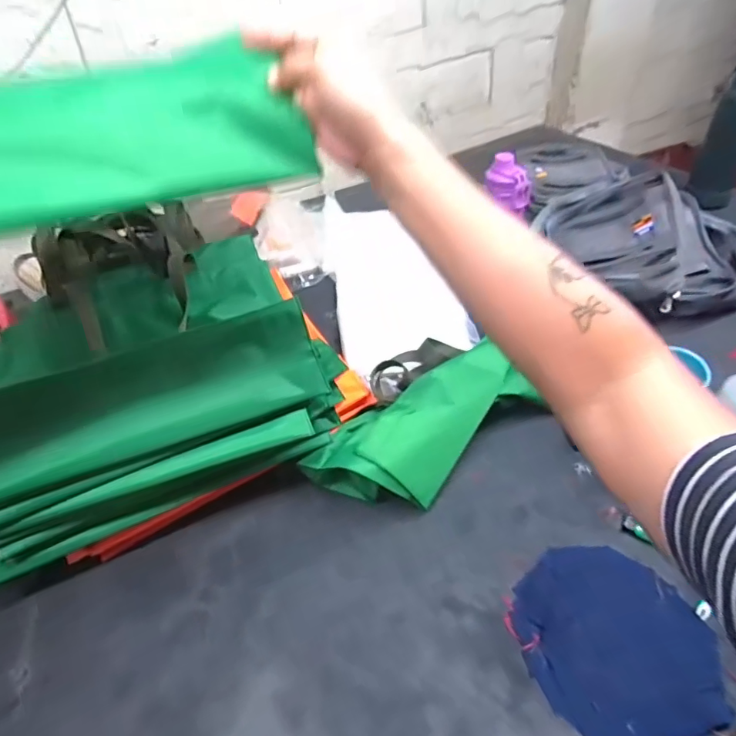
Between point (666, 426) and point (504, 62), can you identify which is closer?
point (666, 426)

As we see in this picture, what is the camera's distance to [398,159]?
11.67 inches

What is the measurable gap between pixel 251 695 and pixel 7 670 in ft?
0.844

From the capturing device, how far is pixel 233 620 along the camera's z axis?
53.1cm

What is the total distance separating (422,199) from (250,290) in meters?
0.477

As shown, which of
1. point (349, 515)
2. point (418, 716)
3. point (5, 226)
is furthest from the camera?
point (349, 515)

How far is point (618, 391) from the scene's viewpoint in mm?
266

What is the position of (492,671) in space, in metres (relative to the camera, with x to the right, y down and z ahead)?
(0.120, 0.289, 0.466)

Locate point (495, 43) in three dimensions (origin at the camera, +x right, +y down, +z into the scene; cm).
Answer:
(35.7, -91.3, 127.8)

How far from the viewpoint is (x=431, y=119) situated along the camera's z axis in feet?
4.314

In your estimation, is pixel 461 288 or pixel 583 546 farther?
pixel 583 546

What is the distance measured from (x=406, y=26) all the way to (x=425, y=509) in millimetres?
1135

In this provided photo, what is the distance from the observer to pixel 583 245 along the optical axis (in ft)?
2.794

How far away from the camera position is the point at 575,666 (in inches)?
17.96

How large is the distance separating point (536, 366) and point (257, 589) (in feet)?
1.397

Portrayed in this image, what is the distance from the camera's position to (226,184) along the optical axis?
1.062 ft

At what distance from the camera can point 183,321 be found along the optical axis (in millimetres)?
671

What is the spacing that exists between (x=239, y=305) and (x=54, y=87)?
1.388ft

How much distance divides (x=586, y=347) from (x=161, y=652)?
51.6 cm

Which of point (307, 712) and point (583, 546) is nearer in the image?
point (307, 712)

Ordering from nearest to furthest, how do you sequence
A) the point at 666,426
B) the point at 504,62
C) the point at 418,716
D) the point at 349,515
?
1. the point at 666,426
2. the point at 418,716
3. the point at 349,515
4. the point at 504,62

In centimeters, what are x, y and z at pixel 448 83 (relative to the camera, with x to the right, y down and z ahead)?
(22.6, -80.2, 128.8)

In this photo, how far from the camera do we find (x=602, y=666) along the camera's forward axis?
0.446m
